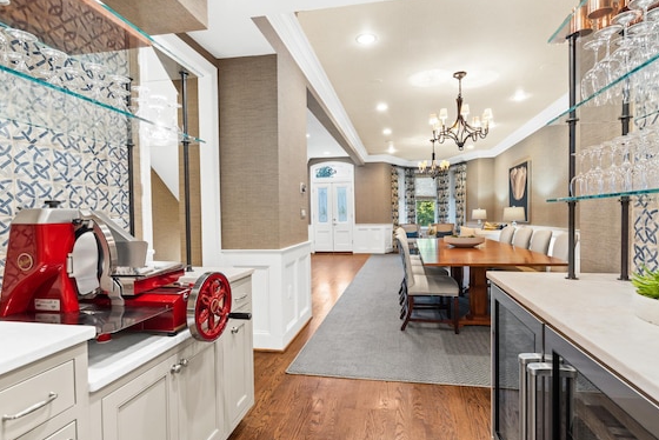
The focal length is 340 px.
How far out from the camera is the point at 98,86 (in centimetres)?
137

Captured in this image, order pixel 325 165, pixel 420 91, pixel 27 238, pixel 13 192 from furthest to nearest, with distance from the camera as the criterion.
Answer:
pixel 325 165, pixel 420 91, pixel 13 192, pixel 27 238

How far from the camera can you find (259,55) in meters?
2.83

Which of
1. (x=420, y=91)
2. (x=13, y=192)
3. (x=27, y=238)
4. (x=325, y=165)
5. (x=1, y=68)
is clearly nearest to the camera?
(x=1, y=68)

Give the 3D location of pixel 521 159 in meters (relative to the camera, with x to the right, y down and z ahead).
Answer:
(4.03, -1.26, 6.78)

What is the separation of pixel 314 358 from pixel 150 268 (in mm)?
1726

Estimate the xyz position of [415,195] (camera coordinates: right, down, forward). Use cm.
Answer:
(272, -75, 1029)

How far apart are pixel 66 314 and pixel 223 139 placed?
6.96ft

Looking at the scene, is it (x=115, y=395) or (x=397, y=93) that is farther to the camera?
(x=397, y=93)

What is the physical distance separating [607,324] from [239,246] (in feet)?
8.46

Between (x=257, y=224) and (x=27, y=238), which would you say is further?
(x=257, y=224)

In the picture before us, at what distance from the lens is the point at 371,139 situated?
7521mm

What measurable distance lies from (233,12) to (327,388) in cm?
258

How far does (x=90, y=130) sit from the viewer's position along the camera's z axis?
1524 millimetres

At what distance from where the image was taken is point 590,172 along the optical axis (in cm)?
135

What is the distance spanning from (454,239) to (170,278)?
341cm

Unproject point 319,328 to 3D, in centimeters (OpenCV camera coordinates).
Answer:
(-9, 110, 340)

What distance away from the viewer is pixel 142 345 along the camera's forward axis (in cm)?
116

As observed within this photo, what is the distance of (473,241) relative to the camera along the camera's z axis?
13.0 ft

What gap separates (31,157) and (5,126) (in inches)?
5.0

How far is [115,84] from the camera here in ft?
4.74

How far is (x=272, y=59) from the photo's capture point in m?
2.83

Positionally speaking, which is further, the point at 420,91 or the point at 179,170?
the point at 420,91
